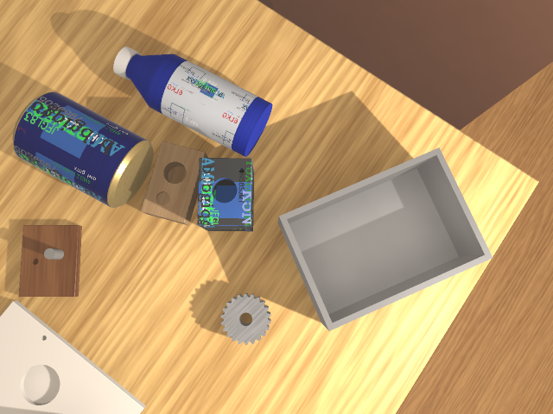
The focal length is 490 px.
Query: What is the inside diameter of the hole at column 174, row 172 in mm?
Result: 22
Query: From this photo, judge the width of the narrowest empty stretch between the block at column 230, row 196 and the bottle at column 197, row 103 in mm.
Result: 12
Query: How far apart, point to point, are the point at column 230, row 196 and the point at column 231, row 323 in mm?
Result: 123
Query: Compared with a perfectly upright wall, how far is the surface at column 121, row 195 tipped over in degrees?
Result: 0
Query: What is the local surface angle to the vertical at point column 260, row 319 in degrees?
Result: 90
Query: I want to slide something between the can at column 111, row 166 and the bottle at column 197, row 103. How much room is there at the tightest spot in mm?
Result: 32
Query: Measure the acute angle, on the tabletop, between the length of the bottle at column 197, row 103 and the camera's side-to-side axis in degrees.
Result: 28
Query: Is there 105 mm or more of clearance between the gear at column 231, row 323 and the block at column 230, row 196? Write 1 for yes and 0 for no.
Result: 0
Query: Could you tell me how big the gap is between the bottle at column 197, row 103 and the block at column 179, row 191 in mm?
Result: 15
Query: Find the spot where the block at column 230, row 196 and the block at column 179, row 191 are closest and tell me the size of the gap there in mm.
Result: 5
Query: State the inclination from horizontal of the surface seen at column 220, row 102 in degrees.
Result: 1
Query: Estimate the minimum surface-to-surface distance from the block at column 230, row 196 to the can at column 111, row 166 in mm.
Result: 55
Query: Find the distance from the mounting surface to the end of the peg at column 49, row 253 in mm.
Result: 21
